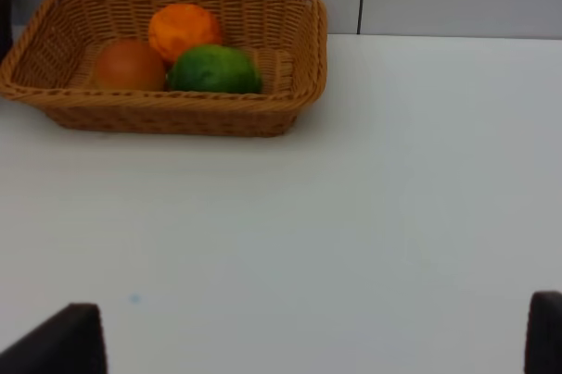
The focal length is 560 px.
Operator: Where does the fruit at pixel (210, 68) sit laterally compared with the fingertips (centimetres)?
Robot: Roughly 7.0cm to the left for the fruit at pixel (210, 68).
